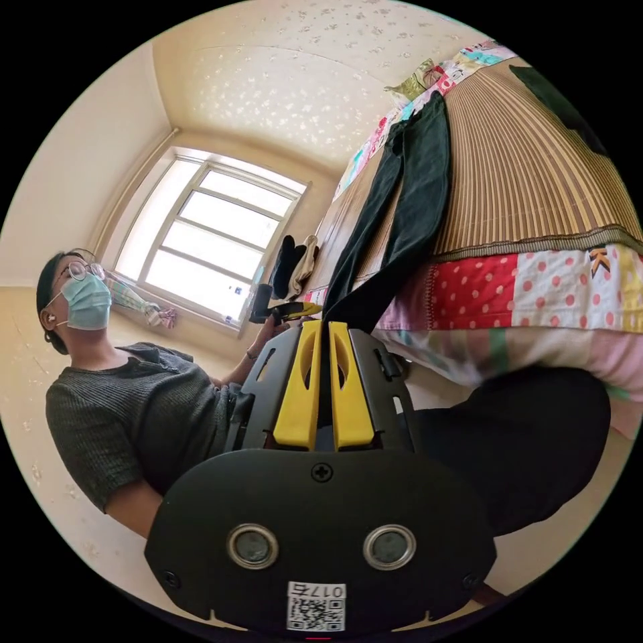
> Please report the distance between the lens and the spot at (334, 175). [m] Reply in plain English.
It's 2.17 meters away.
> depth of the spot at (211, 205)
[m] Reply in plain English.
Looks like 2.14 meters.
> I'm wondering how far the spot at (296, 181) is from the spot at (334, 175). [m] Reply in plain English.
Somewhere around 0.55 meters.
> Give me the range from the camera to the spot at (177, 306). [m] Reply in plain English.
The camera is 1.95 meters from the spot at (177, 306).
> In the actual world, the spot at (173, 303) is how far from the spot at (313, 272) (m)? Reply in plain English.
They're about 2.00 meters apart.
